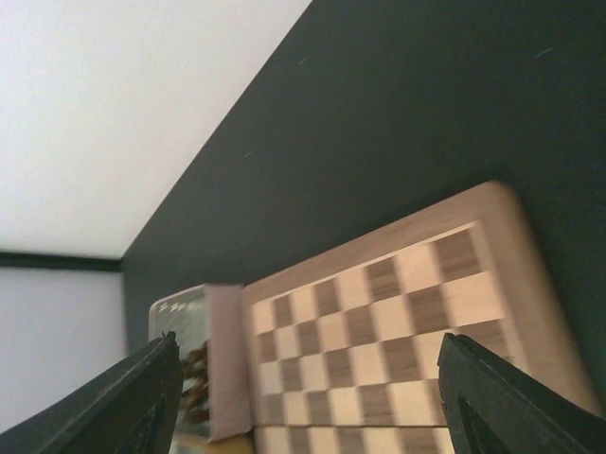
required lateral move for the board @ column 347, row 325: right
the board @ column 347, row 325 offset from the jaw tips along pointing direction (centimetres): 16.8
